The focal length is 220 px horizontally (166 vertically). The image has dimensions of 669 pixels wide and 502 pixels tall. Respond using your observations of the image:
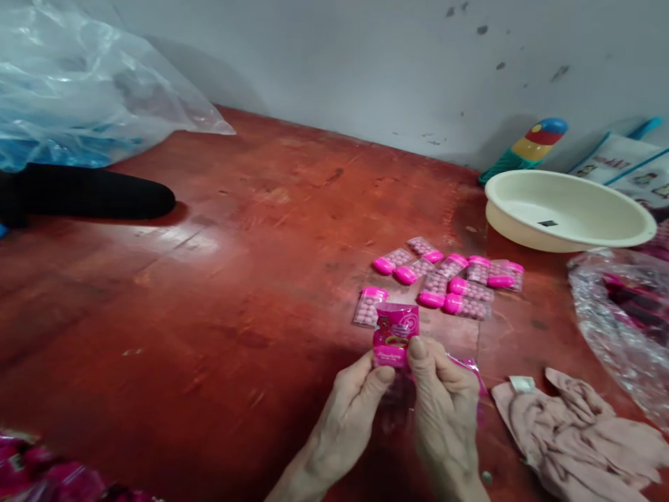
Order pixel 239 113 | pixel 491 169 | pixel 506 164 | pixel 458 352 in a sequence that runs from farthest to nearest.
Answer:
pixel 239 113, pixel 491 169, pixel 506 164, pixel 458 352

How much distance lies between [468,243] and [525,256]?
0.128m

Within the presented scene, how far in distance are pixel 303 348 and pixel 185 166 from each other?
22.51 inches

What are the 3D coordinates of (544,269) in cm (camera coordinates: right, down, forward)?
(42.3, 4.9, 38.7)

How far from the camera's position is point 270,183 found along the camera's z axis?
516 millimetres

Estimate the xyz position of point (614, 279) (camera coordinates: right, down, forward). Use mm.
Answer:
(496, 67, 323)

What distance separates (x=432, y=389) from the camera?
0.540ft

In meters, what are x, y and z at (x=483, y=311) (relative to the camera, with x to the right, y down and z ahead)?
(0.234, 0.125, 0.314)

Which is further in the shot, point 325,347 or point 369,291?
point 369,291

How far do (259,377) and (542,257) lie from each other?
56.9cm

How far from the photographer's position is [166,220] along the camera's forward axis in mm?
439

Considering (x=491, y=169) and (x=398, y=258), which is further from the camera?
(x=491, y=169)

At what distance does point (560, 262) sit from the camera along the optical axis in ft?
1.309

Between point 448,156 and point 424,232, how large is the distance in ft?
1.402

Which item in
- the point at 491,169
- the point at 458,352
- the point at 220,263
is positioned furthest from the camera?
the point at 491,169

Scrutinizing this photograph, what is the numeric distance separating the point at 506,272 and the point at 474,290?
8.5 centimetres

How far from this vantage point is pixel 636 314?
0.284 m

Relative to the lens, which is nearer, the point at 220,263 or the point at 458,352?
the point at 458,352

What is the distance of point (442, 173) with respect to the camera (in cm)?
60.0

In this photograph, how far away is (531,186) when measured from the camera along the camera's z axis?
1.405 feet

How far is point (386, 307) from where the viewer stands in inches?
7.61

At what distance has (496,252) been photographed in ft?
1.348

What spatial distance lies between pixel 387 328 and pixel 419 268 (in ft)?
0.660
